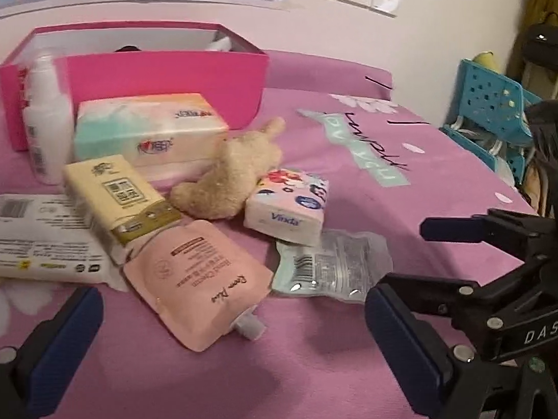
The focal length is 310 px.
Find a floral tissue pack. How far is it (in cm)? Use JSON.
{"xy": [286, 205], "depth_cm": 20.2}
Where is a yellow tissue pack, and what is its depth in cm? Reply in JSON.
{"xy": [118, 195], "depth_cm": 18.8}
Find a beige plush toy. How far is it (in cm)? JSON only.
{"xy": [230, 180], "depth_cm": 19.9}
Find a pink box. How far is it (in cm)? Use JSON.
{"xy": [164, 83], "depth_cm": 29.1}
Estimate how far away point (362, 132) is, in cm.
41.1
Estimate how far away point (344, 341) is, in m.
0.164
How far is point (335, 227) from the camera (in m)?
0.244
